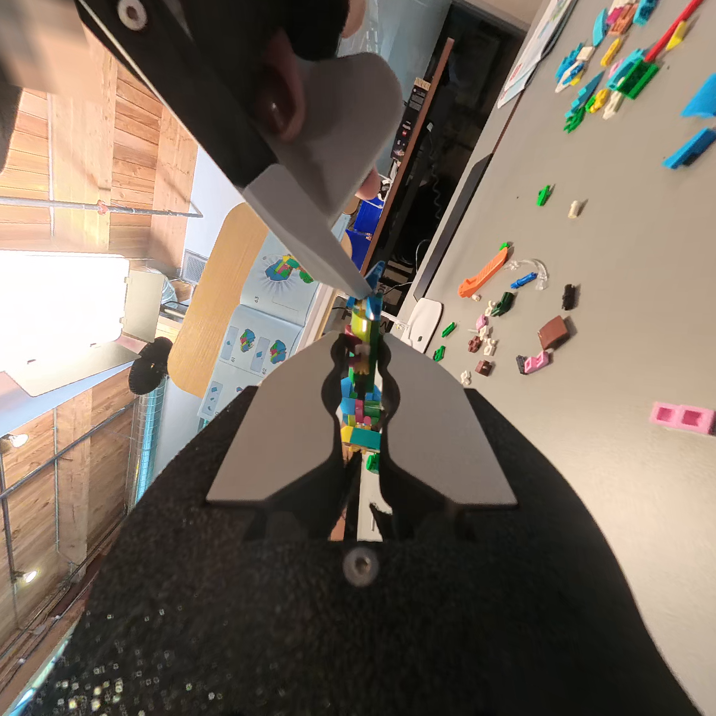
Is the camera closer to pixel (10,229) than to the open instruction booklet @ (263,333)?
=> no
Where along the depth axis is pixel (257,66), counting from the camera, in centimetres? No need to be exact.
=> 8 cm
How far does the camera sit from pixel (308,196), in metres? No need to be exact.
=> 0.10 m
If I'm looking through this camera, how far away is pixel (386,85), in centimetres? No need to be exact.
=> 9 cm
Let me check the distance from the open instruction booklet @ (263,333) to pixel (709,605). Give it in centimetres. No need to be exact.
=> 47 cm
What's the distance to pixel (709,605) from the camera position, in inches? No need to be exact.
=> 3 in
